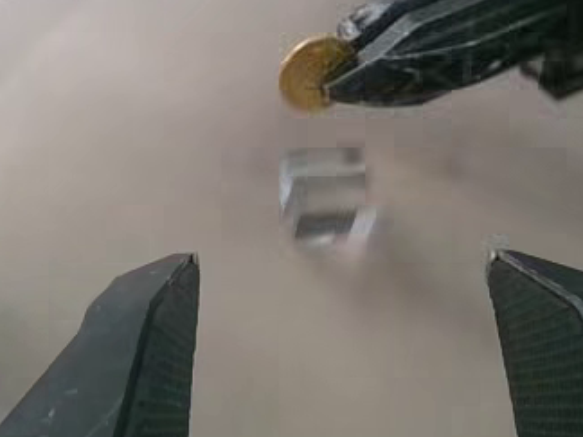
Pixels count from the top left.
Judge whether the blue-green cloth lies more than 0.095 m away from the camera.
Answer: There isn't a blue-green cloth in this view.
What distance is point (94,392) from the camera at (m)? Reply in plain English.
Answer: Approximately 0.066 m.
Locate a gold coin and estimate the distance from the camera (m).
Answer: (306,72), 0.234 m
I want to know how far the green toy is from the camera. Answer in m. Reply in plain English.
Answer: No green toy in view, so I can't say.
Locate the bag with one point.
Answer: This photo doesn't show any bag.
